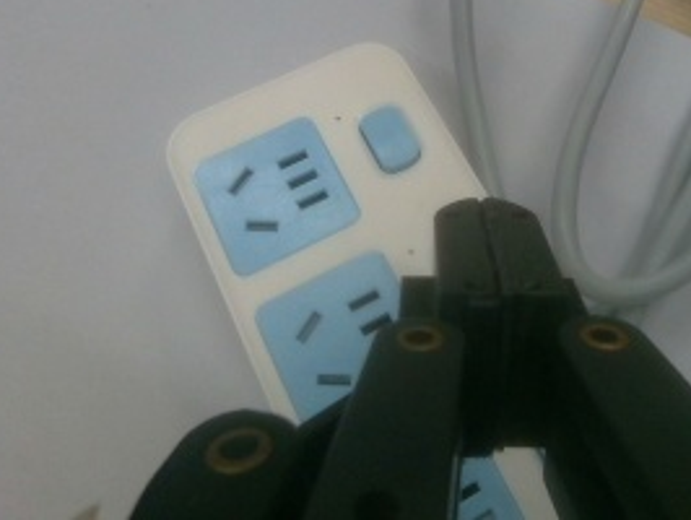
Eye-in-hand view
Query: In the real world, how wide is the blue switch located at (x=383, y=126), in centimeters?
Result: 1.2 cm
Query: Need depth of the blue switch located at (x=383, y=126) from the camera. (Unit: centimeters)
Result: 15.0 cm
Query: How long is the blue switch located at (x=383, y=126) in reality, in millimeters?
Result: 18 mm
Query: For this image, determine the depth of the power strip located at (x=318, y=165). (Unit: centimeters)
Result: 14.9 cm
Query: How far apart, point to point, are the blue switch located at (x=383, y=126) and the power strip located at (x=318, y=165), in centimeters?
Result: 2.0 cm
